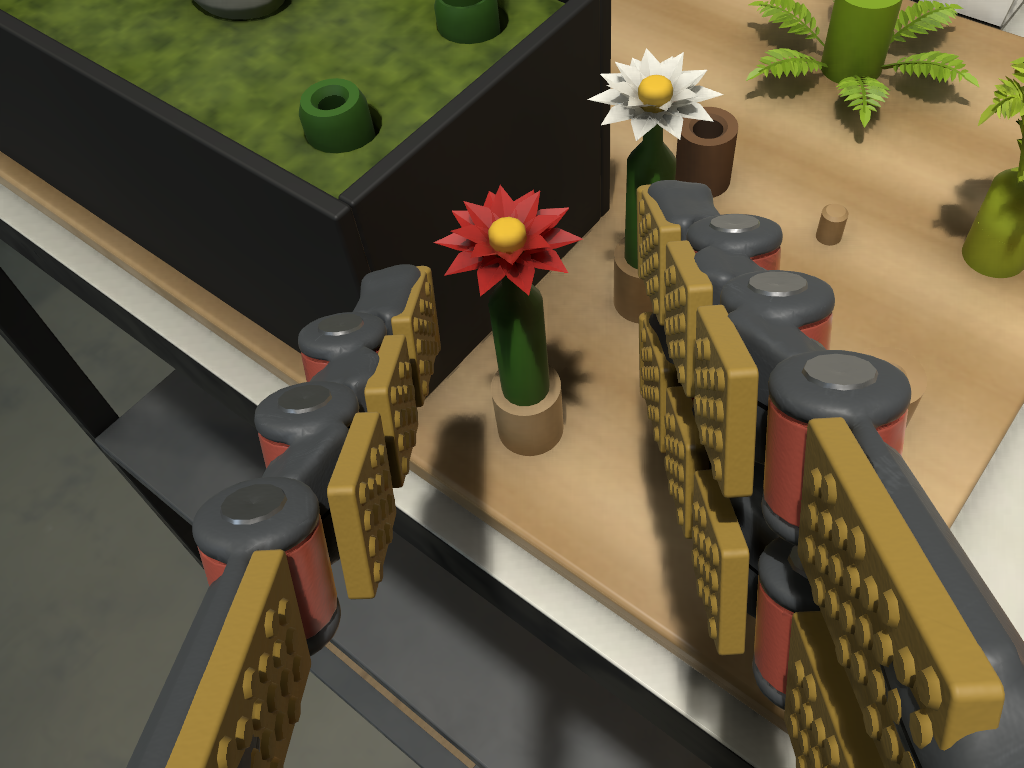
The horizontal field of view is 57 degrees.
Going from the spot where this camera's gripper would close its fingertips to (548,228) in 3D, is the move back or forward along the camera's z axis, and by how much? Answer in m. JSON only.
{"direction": "forward", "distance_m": 0.028}

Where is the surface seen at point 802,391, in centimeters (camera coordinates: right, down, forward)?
(3.1, 0.1, 10.0)

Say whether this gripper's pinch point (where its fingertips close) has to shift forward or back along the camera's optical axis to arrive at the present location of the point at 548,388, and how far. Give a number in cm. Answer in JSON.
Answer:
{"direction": "forward", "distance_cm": 6.8}

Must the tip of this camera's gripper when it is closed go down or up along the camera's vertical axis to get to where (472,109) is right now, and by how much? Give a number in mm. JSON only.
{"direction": "up", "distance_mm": 56}

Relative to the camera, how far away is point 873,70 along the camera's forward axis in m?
0.32

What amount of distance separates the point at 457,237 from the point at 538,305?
25 millimetres

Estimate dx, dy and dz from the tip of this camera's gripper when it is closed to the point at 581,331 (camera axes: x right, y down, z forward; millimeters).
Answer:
(16, -8, 105)

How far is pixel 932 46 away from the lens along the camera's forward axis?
0.33 m

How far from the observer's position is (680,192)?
0.17 metres

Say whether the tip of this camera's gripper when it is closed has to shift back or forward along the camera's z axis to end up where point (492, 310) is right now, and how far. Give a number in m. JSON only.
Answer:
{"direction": "forward", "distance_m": 0.041}

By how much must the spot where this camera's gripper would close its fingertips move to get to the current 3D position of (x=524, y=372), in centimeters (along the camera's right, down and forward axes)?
(-0.2, 0.4, 5.5)

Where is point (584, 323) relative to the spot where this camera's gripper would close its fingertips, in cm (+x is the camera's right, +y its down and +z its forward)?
(1.7, -1.1, 10.6)

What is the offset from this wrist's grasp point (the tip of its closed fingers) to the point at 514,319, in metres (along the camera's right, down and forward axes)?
(-0.004, -0.007, 0.039)

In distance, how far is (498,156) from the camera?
0.762 feet

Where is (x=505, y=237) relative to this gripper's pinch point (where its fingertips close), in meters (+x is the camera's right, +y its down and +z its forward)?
(-0.006, -0.023, 0.022)

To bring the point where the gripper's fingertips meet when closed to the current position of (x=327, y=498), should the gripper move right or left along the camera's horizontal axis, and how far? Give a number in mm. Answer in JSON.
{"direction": "left", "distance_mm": 30}

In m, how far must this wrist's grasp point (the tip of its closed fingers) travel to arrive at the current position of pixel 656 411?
0.03

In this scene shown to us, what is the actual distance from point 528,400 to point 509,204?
0.184 ft

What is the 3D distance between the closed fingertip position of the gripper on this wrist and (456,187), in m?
0.07
